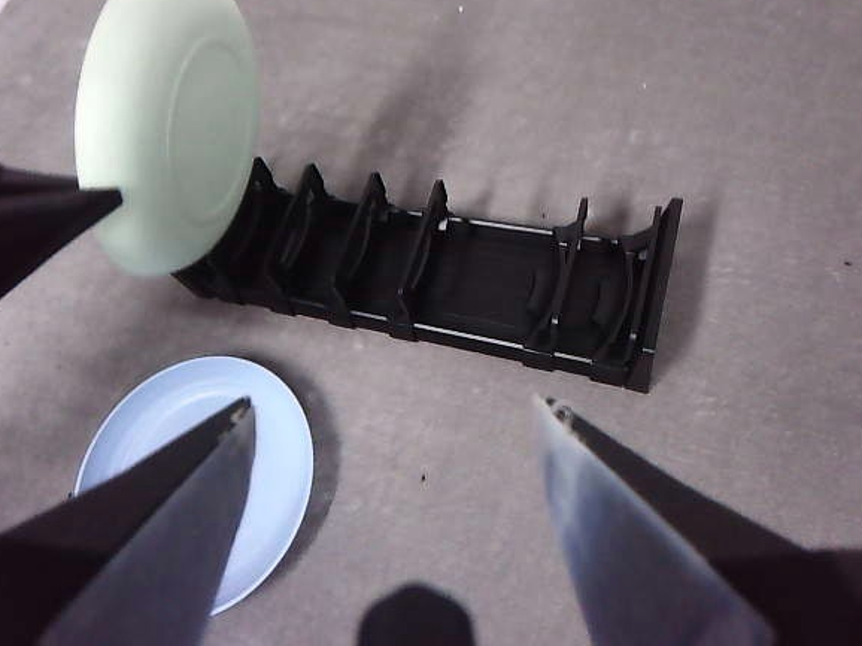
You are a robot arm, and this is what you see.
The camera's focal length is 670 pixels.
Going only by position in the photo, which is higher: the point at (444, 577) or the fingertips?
the fingertips
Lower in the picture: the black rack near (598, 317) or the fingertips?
the fingertips
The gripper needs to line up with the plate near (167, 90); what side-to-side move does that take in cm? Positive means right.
-14.0
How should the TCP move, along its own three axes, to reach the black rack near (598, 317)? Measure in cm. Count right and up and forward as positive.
(+14.6, -13.4, +35.0)
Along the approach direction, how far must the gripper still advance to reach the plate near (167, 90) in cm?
29.6
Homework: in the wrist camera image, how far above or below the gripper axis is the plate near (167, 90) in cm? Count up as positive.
+3.6
